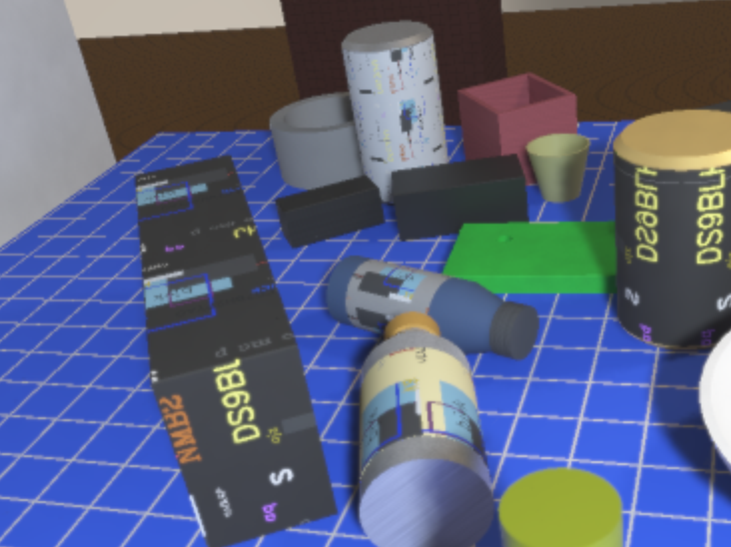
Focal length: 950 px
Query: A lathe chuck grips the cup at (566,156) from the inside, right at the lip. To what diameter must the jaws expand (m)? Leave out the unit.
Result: 0.04
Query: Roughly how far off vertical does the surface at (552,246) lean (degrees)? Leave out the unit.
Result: 90
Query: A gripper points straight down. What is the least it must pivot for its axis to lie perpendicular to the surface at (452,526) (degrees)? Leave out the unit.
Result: 90
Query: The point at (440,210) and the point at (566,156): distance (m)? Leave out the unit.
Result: 0.10
